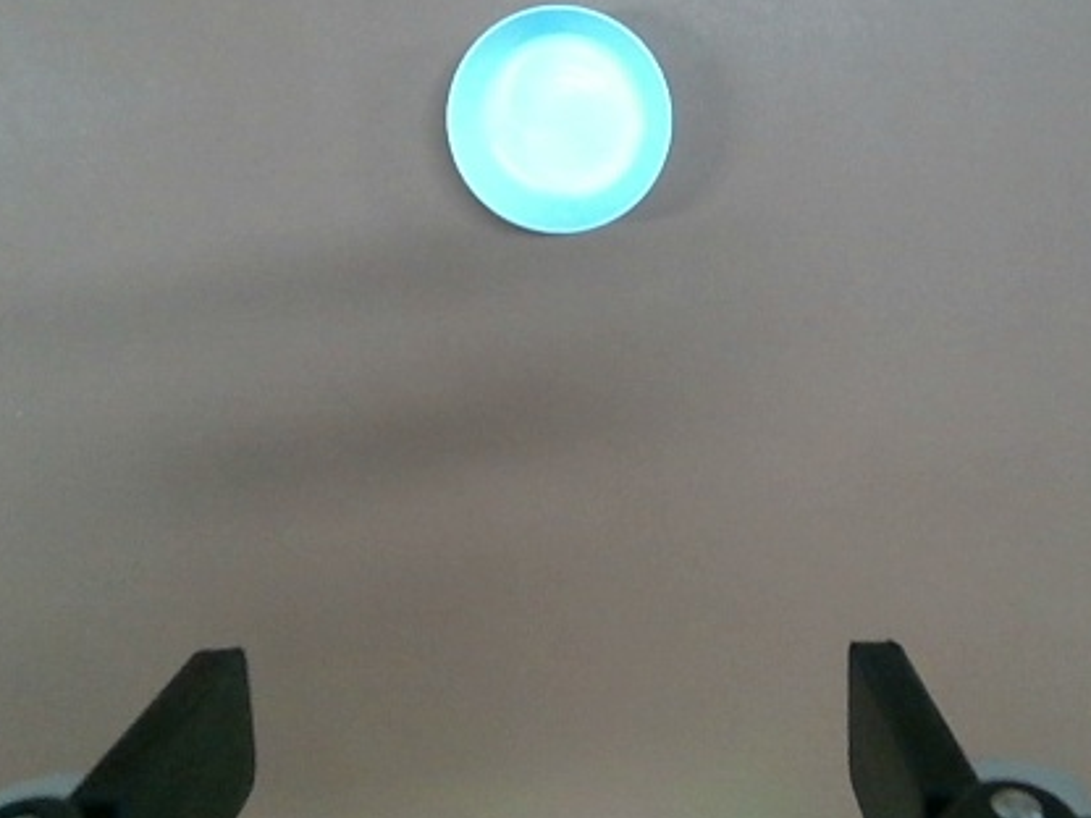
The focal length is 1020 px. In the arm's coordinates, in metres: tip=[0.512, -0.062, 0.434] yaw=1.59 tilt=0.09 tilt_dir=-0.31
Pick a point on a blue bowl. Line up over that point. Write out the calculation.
Blue bowl: pixel (562, 93)
Going straight down, the gripper lands at: (612, 246)
Offset right in the image ≈ -0.027 m
Offset up in the image ≈ 0.090 m
Image right, in the arm's axes = (cos(yaw), sin(yaw)) = (cos(1.59), sin(1.59)) = (-0.019, 1.000)
Image up, in the arm's axes = (-sin(yaw), cos(yaw)) = (-1.000, -0.019)
Move = offset right × image right + offset up × image up = -0.027 × (-0.019, 1.000) + 0.090 × (-1.000, -0.019) = (-0.089, -0.029) m
Goal = tip + move = (0.512, -0.062) + (-0.089, -0.029) = (0.423, -0.091) m
Distance to move = √((-0.089)² + (-0.029)²) = 0.094 m
Lined up before moving (within 0.02 m)? 0.094 ≥ 0.02, so no
